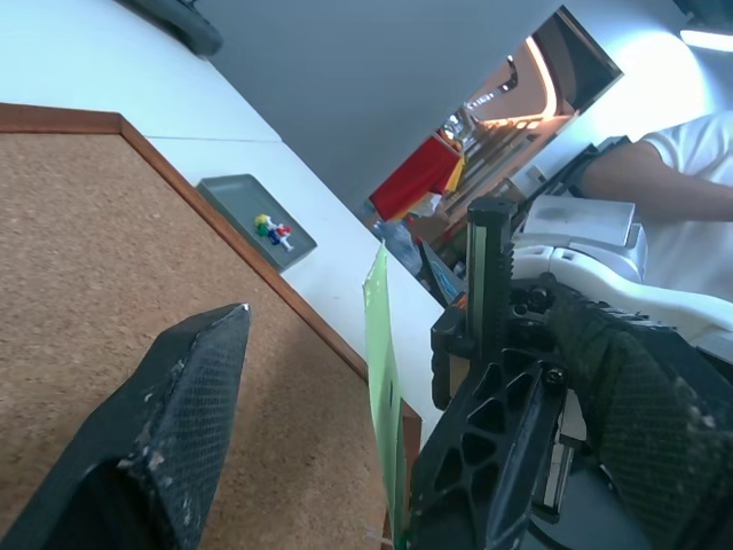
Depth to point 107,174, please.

245 millimeters

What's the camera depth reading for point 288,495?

186 millimeters

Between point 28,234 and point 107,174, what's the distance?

78 millimeters

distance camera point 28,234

178 millimeters

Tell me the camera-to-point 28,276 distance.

166 millimeters

